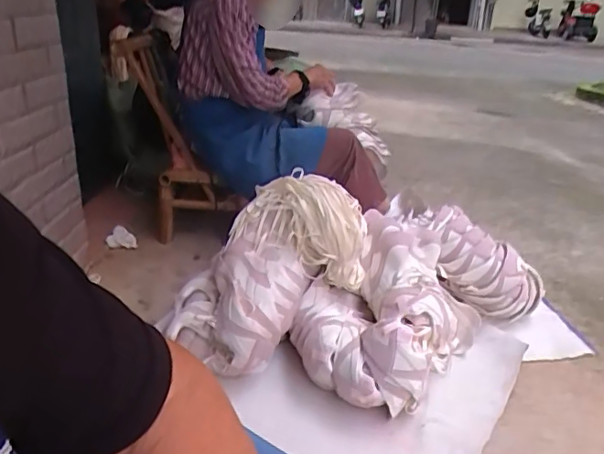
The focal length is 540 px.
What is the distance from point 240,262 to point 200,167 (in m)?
0.526

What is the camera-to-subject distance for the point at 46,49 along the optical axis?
112.5cm

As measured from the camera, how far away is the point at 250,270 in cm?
107.9

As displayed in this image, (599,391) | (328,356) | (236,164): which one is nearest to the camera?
(328,356)

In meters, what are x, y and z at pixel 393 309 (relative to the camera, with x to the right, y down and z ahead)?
(0.184, 0.167, 1.082)

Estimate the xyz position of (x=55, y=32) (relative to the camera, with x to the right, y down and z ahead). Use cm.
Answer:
(-52.7, -41.5, 114.6)

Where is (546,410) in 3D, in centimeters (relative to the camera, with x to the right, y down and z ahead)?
(50.8, 38.1, 111.3)

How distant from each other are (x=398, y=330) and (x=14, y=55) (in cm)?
90.2

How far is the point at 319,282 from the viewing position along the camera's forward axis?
1.152m

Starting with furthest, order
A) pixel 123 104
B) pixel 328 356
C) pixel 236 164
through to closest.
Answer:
pixel 123 104
pixel 236 164
pixel 328 356

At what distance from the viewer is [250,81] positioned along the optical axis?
136.1 centimetres

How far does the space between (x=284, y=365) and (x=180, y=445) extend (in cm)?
93.4

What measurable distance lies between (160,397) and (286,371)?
0.914 metres

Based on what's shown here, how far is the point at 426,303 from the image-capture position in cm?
107.4

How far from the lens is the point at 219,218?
157.5cm

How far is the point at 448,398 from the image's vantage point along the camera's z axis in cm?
112.3

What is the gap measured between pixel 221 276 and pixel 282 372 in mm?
245

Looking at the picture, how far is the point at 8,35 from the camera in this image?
1.011m

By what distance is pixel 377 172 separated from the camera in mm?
1686

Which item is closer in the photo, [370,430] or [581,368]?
[370,430]

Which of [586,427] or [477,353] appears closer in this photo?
[586,427]

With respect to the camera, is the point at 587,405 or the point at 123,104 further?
the point at 123,104
